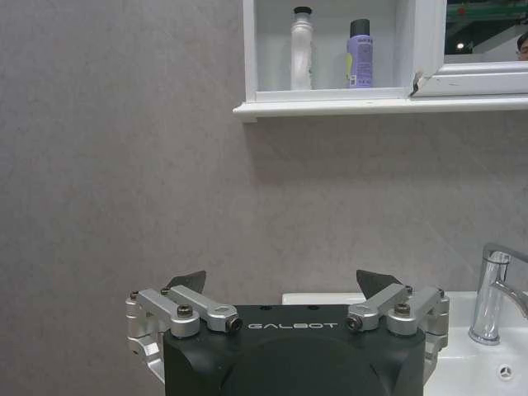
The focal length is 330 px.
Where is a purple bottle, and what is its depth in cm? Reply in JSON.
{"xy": [360, 43], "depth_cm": 55.7}
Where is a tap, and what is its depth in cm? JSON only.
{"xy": [497, 256], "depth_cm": 58.1}
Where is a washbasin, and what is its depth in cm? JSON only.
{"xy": [475, 369], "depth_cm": 58.2}
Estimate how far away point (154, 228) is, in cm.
70.6
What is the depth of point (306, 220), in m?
0.685
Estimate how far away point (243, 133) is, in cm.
66.5
